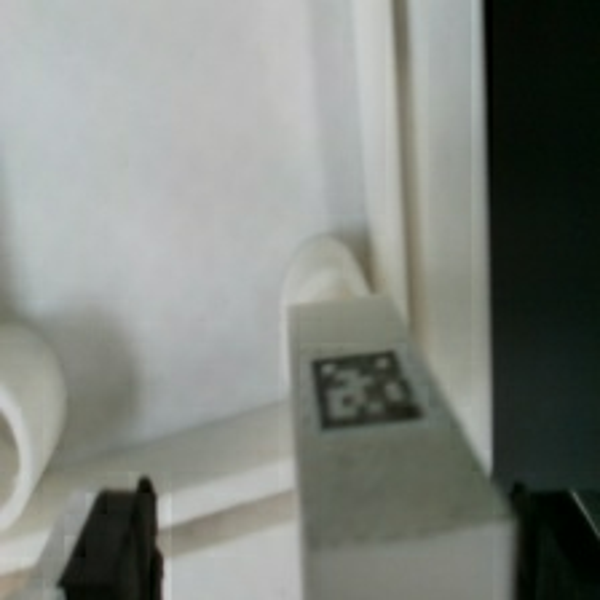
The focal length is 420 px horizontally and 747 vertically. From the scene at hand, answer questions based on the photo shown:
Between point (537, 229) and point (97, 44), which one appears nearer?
point (97, 44)

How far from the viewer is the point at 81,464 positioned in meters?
0.171

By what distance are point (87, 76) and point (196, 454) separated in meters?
0.086

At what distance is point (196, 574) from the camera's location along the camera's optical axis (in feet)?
0.521

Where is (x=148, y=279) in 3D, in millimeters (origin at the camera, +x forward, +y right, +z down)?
(162, -59, -3)

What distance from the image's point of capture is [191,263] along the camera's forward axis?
16.3 cm

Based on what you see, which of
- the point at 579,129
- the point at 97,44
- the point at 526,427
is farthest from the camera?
the point at 526,427

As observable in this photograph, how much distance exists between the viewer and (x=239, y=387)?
173mm

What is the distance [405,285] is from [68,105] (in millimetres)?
122

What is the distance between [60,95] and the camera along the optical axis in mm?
147

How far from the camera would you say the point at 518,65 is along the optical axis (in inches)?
6.34

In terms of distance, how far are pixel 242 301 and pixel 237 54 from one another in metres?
0.052

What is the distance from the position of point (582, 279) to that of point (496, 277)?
39 mm

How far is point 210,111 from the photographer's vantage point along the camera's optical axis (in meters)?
0.153

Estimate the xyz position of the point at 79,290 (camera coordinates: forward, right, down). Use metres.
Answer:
(0.160, -0.085, -0.001)

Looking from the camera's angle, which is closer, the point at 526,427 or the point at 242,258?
the point at 242,258

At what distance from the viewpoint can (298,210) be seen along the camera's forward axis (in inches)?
6.41

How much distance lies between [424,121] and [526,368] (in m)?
0.094

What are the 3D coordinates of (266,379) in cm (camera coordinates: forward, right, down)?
(17.4, -1.6, 1.9)

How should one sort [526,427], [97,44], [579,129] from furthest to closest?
[526,427] → [579,129] → [97,44]

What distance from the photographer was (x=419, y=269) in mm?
144

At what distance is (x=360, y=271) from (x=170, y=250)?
7.3 cm
